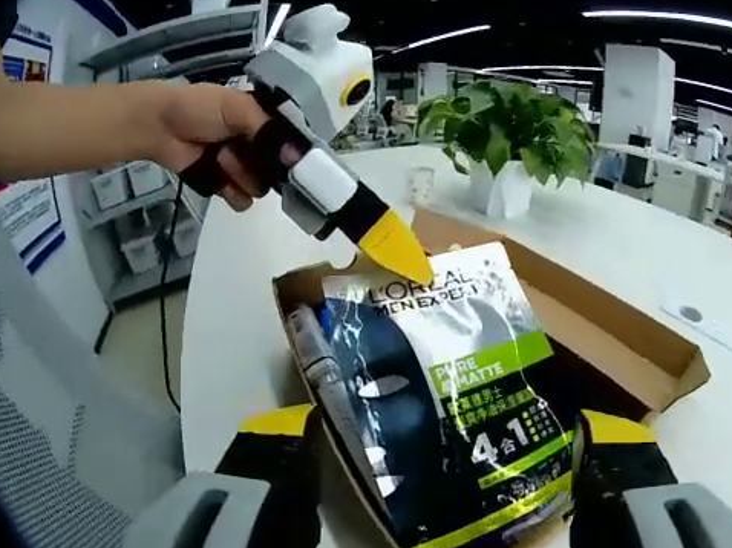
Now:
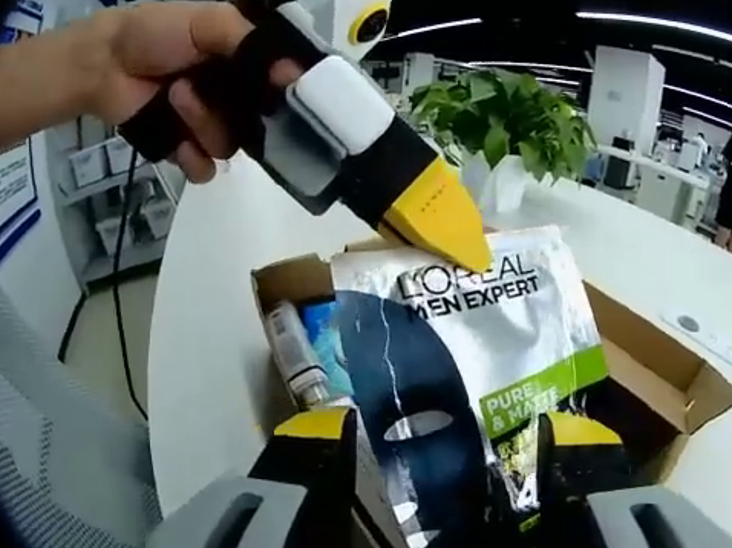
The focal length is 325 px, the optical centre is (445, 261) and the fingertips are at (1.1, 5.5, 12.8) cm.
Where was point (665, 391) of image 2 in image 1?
[648, 373]
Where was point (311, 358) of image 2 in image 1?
[324, 350]
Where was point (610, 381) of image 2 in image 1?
[581, 360]
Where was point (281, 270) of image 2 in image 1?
[298, 276]
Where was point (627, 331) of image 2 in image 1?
[614, 319]
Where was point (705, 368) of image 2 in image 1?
[697, 353]
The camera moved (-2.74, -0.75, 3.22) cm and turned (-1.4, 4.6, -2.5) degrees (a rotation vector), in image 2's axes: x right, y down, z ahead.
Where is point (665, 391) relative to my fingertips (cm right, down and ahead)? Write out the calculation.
In image 1: (648, 373)
Lens distortion: too large to triangulate
Depth: about 20.7 cm
Right of the camera: about 18.2 cm
Down from the camera: about 10.8 cm
Offset = (right, down, depth) - fingertips = (18.2, 10.8, 20.7) - (1.1, 5.5, 12.8) = (17.1, 5.3, 7.9) cm
Between the fingers? no
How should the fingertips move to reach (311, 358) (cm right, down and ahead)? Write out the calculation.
In image 1: (324, 350)
Lens distortion: too large to triangulate
Depth: about 21.0 cm
Right of the camera: about -9.5 cm
Down from the camera: about 7.0 cm
Offset = (right, down, depth) - fingertips = (-9.5, 7.0, 21.0) - (1.1, 5.5, 12.8) = (-10.6, 1.5, 8.2) cm
Between the fingers? no
